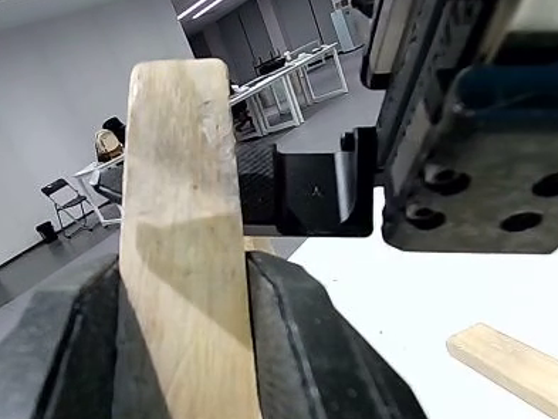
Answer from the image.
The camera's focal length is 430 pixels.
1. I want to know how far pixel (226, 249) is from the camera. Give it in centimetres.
9.5 cm
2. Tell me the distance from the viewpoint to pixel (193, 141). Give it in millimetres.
110 mm
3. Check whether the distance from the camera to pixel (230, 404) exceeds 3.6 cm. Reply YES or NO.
YES
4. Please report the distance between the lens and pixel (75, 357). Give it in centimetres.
6.0 cm
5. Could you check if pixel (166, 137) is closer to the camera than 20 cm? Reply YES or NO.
YES
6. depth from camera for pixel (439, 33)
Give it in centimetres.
8.7 cm
